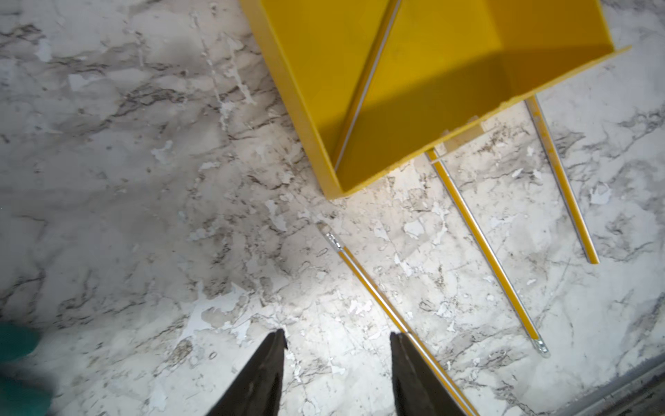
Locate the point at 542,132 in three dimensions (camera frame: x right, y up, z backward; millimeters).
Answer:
(178, 64, -201)

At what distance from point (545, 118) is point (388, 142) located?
0.148 metres

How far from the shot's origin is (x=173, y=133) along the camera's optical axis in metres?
0.151

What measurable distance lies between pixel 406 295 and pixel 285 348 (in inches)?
3.72

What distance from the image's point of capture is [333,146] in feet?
0.545

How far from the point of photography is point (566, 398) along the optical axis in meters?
0.202

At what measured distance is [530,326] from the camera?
0.192 metres

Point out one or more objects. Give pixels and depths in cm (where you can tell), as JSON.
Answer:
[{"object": "yellow drawer", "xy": [299, 107]}, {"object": "drawer pencil", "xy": [366, 82], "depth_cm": 17.0}]

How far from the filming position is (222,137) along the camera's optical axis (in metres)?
0.156

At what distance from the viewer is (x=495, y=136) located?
19.3 centimetres

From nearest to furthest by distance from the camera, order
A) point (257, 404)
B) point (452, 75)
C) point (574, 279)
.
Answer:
point (257, 404) < point (452, 75) < point (574, 279)

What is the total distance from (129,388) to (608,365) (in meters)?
0.383

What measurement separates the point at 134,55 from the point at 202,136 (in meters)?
0.061

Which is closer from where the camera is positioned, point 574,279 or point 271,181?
point 271,181

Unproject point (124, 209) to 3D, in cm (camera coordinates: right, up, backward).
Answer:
(-13.2, 0.1, -14.5)

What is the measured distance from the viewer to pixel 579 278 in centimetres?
20.6

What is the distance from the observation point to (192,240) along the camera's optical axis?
0.498 feet

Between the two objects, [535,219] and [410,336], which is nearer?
[410,336]
